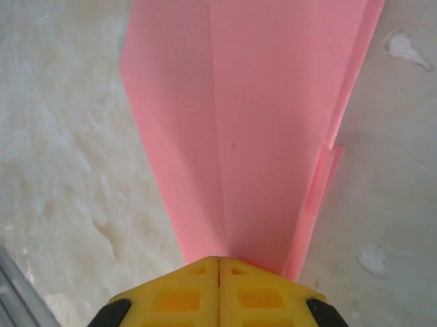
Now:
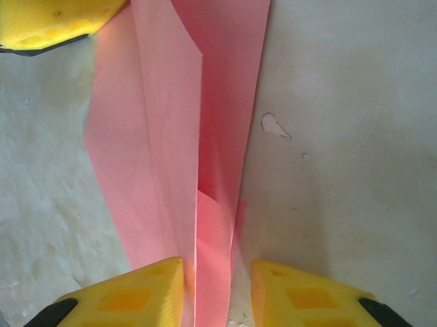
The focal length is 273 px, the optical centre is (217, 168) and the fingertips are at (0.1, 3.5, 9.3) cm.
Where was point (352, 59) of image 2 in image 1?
out of view
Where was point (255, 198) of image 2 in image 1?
[360, 143]
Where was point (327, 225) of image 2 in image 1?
out of view
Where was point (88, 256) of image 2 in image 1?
[114, 201]
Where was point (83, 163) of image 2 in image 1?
[116, 92]
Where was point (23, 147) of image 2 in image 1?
[41, 71]
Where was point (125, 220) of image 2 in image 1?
[167, 163]
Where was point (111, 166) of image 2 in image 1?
[153, 98]
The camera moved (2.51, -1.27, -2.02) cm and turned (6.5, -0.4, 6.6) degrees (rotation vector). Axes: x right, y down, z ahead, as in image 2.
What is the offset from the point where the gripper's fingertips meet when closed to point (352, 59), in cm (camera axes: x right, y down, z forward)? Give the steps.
Match in image 1: out of view, so can't triangulate
Depth ≈ 7.5 cm
Right of the camera = (x - centre x) * depth / focal length = (352 - 217) * 7.5 / 273 = 3.7 cm
Down from the camera = (y - centre y) * depth / focal length = (59 - 168) * 7.5 / 273 = -3.0 cm
Offset = (right, down, depth) - fingertips = (3.7, -3.0, 7.5) - (0.1, 3.5, 9.3) = (3.6, -6.5, -1.8) cm
Would the fingertips close on that exact spot? no
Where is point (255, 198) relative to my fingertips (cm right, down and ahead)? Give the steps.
Match in image 1: (360, 143)
Lens distortion: small
Corrected for the turn = (360, 143) rotated by (-6.5, 0.4, -6.6) degrees = (359, 158)
Parallax in x = 359 - 255 = 104 px
Pixels from centre = 359 - 217 = 142 px
Depth = (focal length * move right - pixels from centre * move ahead) / parallax = (273 * 2.51 - 142 * (-2.02)) / 104 = (685.23 - (-286.84)) / 104 = 972.07 / 104 = 9.3 cm
Right of the camera = (x - centre x) * depth / focal length = (255 - 217) * 9.3 / 273 = 1.3 cm
Down from the camera = (y - centre y) * depth / focal length = (198 - 168) * 9.3 / 273 = 1.0 cm
Offset = (right, down, depth) - fingertips = (1.3, 1.0, 9.3) - (0.1, 3.5, 9.3) = (1.2, -2.5, 0.0) cm
Would the fingertips close on that exact spot? no
